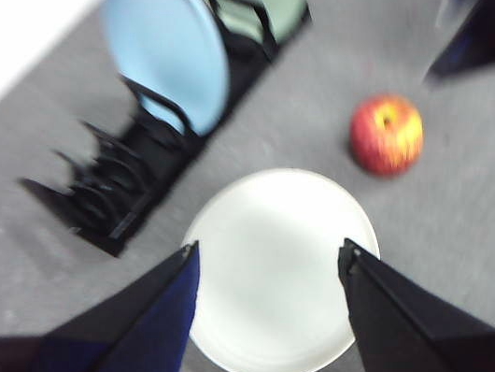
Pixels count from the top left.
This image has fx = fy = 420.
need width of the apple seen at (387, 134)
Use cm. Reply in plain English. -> To fit around the apple seen at (387, 134), the fingers should spread 7.0 cm.
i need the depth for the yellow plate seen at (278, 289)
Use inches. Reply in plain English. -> Measured from the camera, the yellow plate seen at (278, 289) is 16.4 in away.
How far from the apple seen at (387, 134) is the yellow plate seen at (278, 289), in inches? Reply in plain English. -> The distance separating the yellow plate seen at (278, 289) and the apple seen at (387, 134) is roughly 7.2 in.
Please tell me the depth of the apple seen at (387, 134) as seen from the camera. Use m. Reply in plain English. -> From the viewpoint of this photo, the apple seen at (387, 134) is 0.401 m away.
